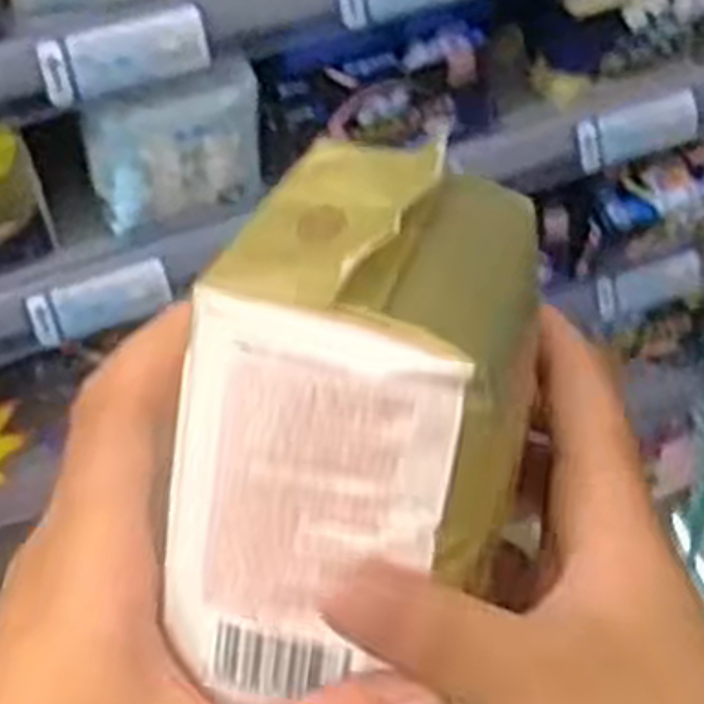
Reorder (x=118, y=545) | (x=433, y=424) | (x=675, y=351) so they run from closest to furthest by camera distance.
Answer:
(x=433, y=424) < (x=118, y=545) < (x=675, y=351)

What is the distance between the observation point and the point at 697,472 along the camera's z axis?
4.629ft

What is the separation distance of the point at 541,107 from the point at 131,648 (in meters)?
0.695

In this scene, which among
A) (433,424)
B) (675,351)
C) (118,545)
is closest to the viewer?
(433,424)

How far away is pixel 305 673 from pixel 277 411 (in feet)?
0.201

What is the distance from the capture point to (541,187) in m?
0.961

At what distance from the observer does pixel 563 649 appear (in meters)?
0.259

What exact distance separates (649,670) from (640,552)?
0.082 ft

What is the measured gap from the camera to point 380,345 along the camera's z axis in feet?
0.787

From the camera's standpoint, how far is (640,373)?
126.9 centimetres

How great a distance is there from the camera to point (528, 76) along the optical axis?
92.6 cm

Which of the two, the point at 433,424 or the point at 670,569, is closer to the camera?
the point at 433,424

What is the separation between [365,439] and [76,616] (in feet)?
0.247

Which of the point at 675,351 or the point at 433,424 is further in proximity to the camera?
the point at 675,351

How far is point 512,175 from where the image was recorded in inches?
36.45

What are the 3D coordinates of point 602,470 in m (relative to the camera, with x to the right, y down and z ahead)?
(0.056, 0.026, 0.300)

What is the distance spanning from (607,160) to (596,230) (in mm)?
105

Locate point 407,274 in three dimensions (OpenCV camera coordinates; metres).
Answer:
(0.011, -0.016, 0.265)

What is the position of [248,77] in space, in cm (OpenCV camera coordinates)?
(-6.3, -16.7, 77.0)

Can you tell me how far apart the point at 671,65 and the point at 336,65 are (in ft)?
0.842

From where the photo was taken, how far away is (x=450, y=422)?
0.806 feet

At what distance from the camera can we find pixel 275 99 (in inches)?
31.57

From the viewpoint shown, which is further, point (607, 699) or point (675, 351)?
point (675, 351)
